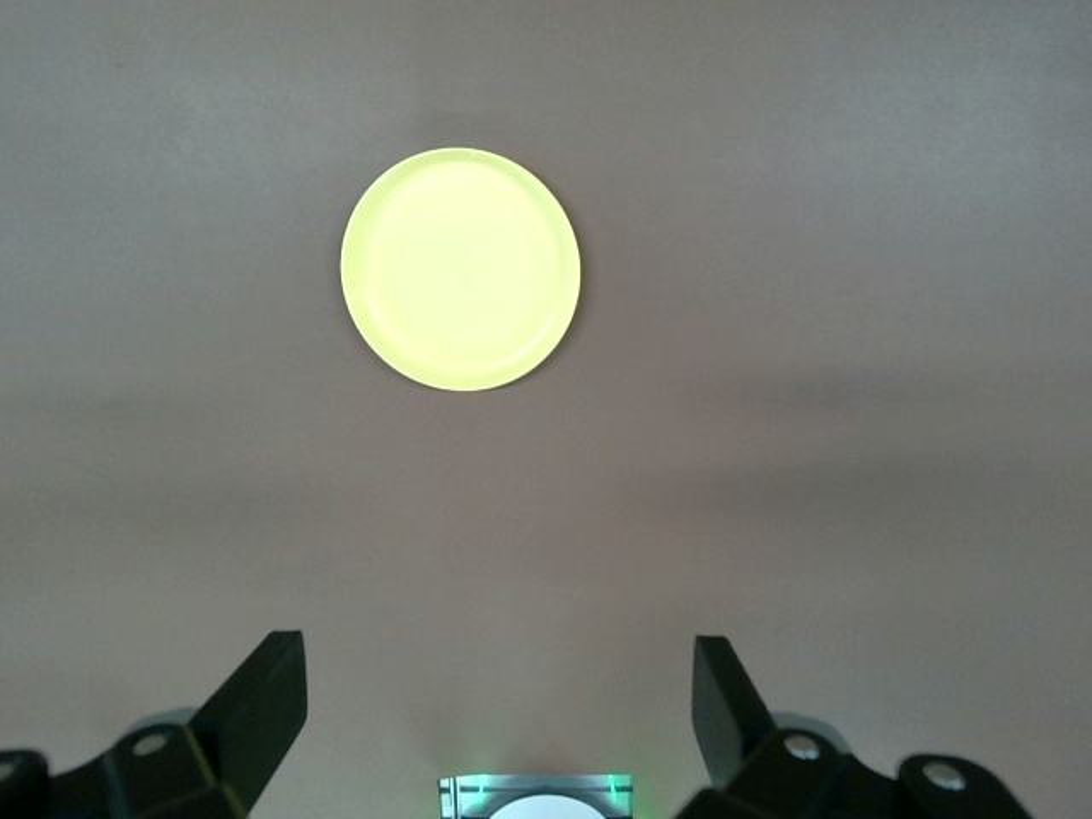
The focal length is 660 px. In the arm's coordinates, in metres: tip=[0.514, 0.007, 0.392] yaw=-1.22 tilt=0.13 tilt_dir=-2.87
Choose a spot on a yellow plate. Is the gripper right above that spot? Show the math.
Yellow plate: at (459, 270)
Spot straight below the gripper: (536, 368)
Gap right in the picture ≈ -0.059 m
Gap up in the picture ≈ 0.081 m
Picture right, in the arm's axes = (cos(yaw), sin(yaw)) = (cos(-1.22), sin(-1.22)) = (0.344, -0.939)
Picture up, in the arm's axes = (-sin(yaw), cos(yaw)) = (0.939, 0.344)
Move = gap right * picture right + gap up * picture up = -0.059 * (0.344, -0.939) + 0.081 * (0.939, 0.344) = (0.056, 0.083) m
Goal = tip + move = (0.514, 0.007) + (0.056, 0.083) = (0.570, 0.090) m
Length of the move = sqrt(0.056^2 + 0.083^2) = 0.100 m
Lined up (within 0.02 m)? 0.100 >= 0.02, so no
